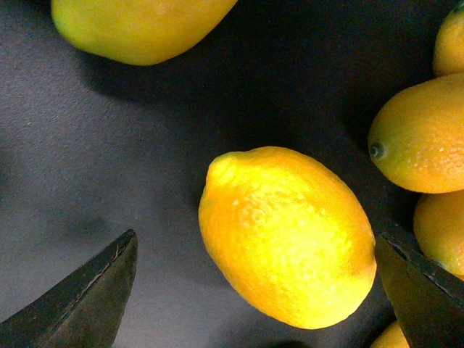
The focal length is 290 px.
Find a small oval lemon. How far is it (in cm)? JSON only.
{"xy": [286, 233], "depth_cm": 9.4}
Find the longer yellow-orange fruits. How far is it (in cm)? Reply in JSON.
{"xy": [424, 134], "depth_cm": 13.3}
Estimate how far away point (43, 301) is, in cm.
6.6
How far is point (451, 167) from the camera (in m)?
0.131
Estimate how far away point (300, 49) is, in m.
0.147
